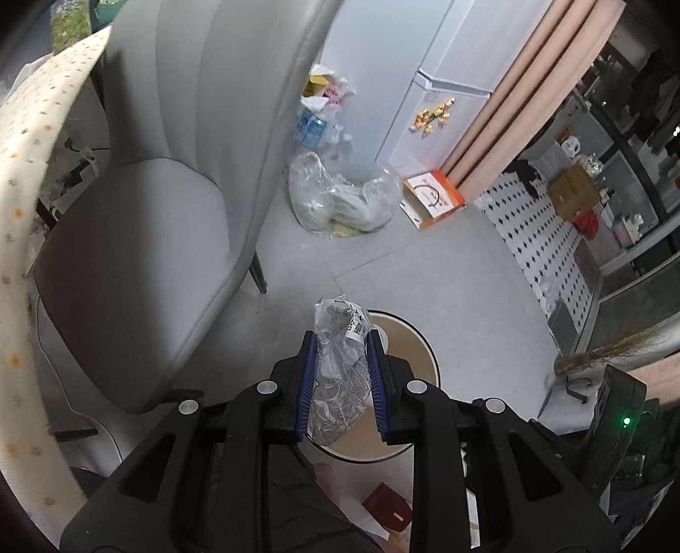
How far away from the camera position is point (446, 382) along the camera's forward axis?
0.82m

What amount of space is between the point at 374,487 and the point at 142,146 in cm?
108.3

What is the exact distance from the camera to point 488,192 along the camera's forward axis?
1.35 meters

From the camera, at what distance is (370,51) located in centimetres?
61.3

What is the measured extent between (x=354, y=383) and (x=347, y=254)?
80.9 centimetres

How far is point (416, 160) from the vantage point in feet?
3.02

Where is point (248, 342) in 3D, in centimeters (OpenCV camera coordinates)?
(-27.2, 20.8, 72.6)

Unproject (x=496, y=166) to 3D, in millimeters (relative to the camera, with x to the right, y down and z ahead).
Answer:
(658, -444, 893)

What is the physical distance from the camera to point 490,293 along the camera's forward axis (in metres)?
1.03

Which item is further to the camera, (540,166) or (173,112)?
(540,166)

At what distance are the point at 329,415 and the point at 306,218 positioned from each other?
0.79 meters

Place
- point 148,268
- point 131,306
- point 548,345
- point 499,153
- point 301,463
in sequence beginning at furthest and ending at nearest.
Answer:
point 548,345 > point 499,153 > point 148,268 > point 131,306 > point 301,463

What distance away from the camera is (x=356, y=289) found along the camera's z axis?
87.8 cm

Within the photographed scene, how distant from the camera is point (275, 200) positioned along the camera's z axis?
941 mm

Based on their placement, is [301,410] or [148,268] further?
[148,268]

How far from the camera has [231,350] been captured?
0.70 metres

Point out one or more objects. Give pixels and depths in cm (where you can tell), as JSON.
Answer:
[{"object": "crushed plastic bottle", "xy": [340, 370], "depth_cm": 12.2}, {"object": "clear trash bag", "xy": [344, 196]}, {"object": "grey chair", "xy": [169, 179], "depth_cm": 38.6}]

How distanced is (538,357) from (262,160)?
1380 mm
